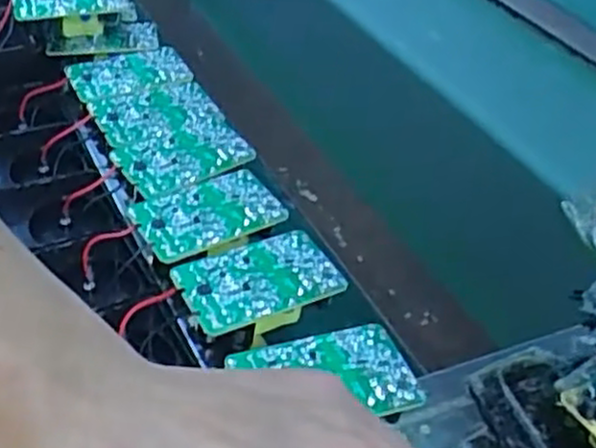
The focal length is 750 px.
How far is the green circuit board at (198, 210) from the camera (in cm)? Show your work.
Edge pixels: (141, 236), (269, 190)
Actual span ~ 5.9 cm
Span in the image = sqrt((269 - 141)**2 + (236 - 190)**2) = 136 px
Depth = focal length * actual span / span in the image = 750 * 5.9 / 136 = 32.5 cm
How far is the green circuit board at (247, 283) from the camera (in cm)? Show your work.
Edge pixels: (186, 305), (326, 256)
Actual span ~ 5.9 cm
Span in the image = sqrt((326 - 186)**2 + (305 - 256)**2) = 148 px
Depth = focal length * actual span / span in the image = 750 * 5.9 / 148 = 29.9 cm
